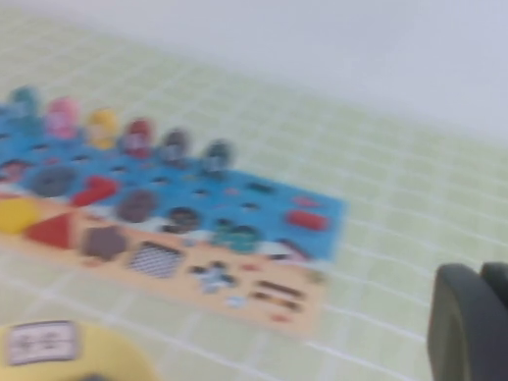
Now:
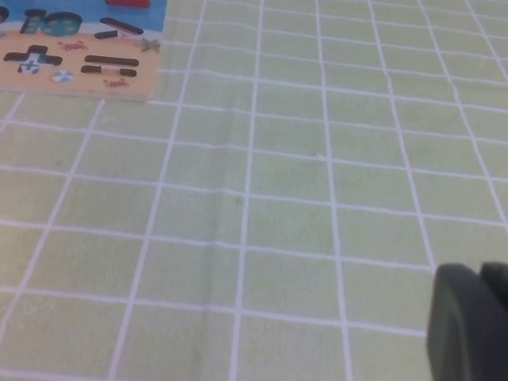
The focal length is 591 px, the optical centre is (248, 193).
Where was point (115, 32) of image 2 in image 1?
[289, 256]
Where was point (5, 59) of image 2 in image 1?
[190, 271]
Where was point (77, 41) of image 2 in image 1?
[254, 262]
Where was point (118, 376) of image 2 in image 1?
out of view
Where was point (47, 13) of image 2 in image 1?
[234, 224]
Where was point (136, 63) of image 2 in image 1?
[302, 295]
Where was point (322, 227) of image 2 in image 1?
out of view
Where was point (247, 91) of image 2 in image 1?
[403, 351]
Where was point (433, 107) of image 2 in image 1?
out of view
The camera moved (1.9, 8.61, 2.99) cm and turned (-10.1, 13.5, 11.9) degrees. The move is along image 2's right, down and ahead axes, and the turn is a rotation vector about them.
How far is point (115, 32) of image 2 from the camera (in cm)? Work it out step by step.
In image 1: (289, 256)
Lens distortion: small
Corrected for the turn = (289, 256) rotated by (10.1, -13.5, -11.9) degrees = (151, 157)
Parallax in y = 157 - 32 = 125 px
Pixels from centre = 157 - 193 = -36 px
Depth = (focal length · move down - pixels from centre · move ahead) / parallax = (591 · 8.61 - (-36) · 2.99) / 125 = (5088.51 - (-107.64)) / 125 = 5196.15 / 125 = 41.6 cm
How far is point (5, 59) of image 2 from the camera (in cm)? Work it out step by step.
In image 1: (190, 271)
Lens distortion: small
Corrected for the turn = (190, 271) rotated by (10.1, -13.5, -11.9) degrees = (53, 193)
Parallax in y = 193 - 59 = 134 px
Pixels from centre = 193 - 193 = 0 px
Depth = (focal length · move down - pixels from centre · move ahead) / parallax = (591 · 8.61 - 0 · 2.99) / 134 = (5088.51 - 0) / 134 = 5088.51 / 134 = 38.0 cm
